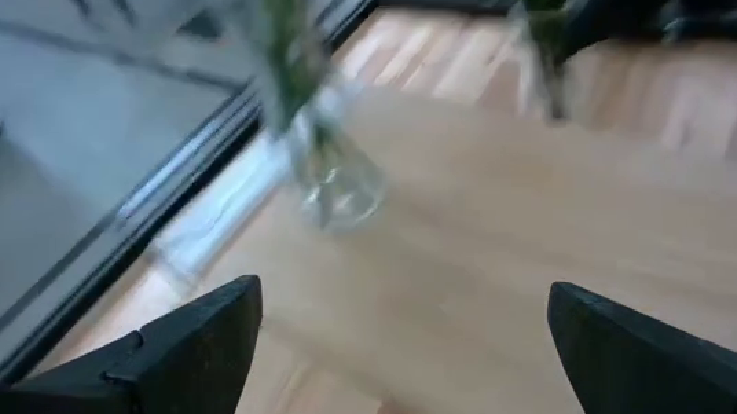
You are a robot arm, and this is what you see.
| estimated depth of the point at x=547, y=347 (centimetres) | 19.7 |
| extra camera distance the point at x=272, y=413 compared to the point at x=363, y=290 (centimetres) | 11.3 |
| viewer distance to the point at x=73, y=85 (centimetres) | 271.7 |
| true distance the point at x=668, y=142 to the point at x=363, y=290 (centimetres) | 38.0 |
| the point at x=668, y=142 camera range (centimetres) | 44.0 |
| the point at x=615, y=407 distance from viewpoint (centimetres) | 8.1 |
